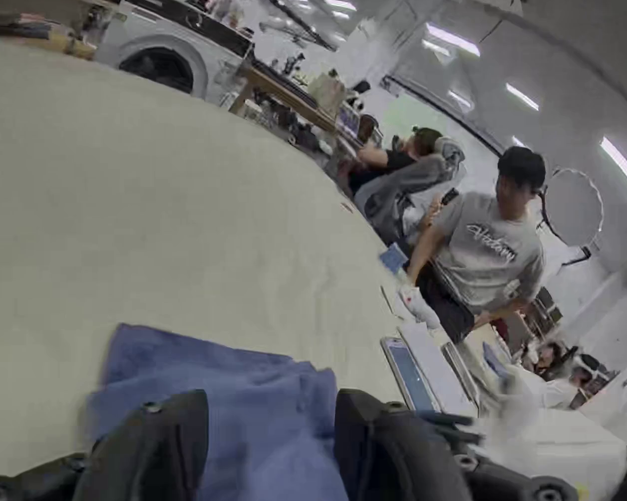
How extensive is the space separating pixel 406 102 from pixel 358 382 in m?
5.83

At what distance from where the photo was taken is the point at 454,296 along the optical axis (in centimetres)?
106.9

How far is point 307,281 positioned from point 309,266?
1.70 inches

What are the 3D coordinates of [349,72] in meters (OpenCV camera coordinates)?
(0.948, -4.068, 5.751)

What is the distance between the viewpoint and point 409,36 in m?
5.41

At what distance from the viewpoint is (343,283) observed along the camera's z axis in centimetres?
49.8

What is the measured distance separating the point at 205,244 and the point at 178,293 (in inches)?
3.53

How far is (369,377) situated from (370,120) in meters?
2.35

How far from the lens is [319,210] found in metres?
0.71

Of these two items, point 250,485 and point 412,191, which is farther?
point 412,191

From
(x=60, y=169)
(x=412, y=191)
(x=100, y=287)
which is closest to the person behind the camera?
(x=100, y=287)

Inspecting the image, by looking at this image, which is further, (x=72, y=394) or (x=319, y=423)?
(x=319, y=423)

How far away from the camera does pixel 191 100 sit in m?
0.75

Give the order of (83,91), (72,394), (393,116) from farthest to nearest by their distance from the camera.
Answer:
(393,116), (83,91), (72,394)

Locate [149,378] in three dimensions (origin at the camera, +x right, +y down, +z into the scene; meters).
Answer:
(-0.109, 0.087, 0.156)

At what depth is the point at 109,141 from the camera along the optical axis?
1.046 feet

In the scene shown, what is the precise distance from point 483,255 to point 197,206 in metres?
1.07

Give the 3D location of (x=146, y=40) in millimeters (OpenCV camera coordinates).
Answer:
(-588, -825, 759)

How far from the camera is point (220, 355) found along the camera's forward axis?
0.701ft

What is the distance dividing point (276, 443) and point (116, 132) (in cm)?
46.9

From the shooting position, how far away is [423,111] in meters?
4.93

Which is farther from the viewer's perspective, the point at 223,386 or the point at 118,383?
the point at 223,386

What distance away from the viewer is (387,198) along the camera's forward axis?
1496 mm
